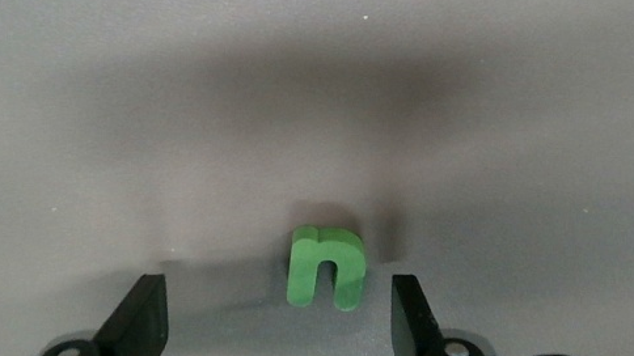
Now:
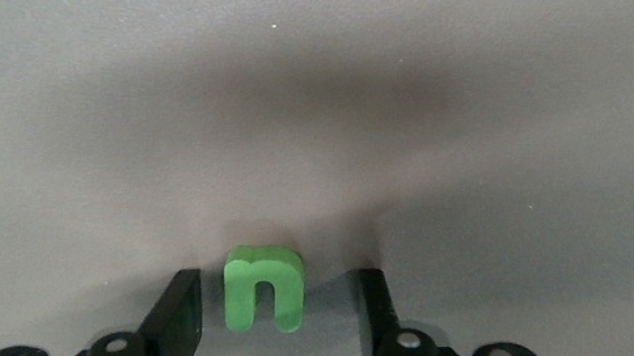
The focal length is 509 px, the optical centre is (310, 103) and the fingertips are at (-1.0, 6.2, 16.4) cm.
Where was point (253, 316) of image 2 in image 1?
[313, 292]
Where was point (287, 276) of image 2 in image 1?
[351, 257]
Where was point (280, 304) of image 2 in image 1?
[341, 283]
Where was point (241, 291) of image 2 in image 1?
[305, 268]
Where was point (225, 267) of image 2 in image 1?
[293, 245]
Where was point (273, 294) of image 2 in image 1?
[333, 274]
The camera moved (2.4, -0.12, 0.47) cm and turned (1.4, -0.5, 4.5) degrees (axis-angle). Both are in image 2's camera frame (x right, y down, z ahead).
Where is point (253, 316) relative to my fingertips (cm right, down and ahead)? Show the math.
Match in image 1: (313, 292)
Lens distortion: small
Corrected for the turn = (313, 292) rotated by (-1.4, 0.5, -4.5) degrees = (333, 305)
Shift in x = 333 - 253 = 80 px
Pixels from centre = 333 - 310 = 23 px
Depth = (focal length * move right - pixels from centre * move ahead) / shift = (509 * 2.4 - 23 * 0.47) / 80 = (1221.6 - 10.81) / 80 = 1210.79 / 80 = 15.1 cm
Right of the camera = (x - centre x) * depth / focal length = (253 - 310) * 15.1 / 509 = -1.7 cm
Down from the camera = (y - centre y) * depth / focal length = (316 - 103) * 15.1 / 509 = 6.3 cm
From the fingertips = (right, down, depth) - fingertips = (-1.7, 6.3, 15.1) - (-1.0, 6.2, 16.4) = (-0.7, 0.1, -1.3) cm
Is that point where the fingertips would close? yes
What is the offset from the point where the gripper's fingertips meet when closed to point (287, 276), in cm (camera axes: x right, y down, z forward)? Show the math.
Match in image 1: (351, 257)
Lens distortion: small
Corrected for the turn = (351, 257) rotated by (-1.4, 0.5, -4.5) degrees = (368, 267)
Shift in x = 368 - 287 = 81 px
Pixels from centre = 368 - 310 = 58 px
Depth = (focal length * move right - pixels from centre * move ahead) / shift = (509 * 2.4 - 58 * 0.47) / 81 = (1221.6 - 27.26) / 81 = 1194.34 / 81 = 14.7 cm
Right of the camera = (x - centre x) * depth / focal length = (287 - 310) * 14.7 / 509 = -0.7 cm
Down from the camera = (y - centre y) * depth / focal length = (276 - 103) * 14.7 / 509 = 5.0 cm
From the fingertips = (right, down, depth) - fingertips = (-0.7, 5.0, 14.7) - (-1.0, 6.2, 16.4) = (0.3, -1.2, -1.7) cm
Is that point where the fingertips would close? maybe
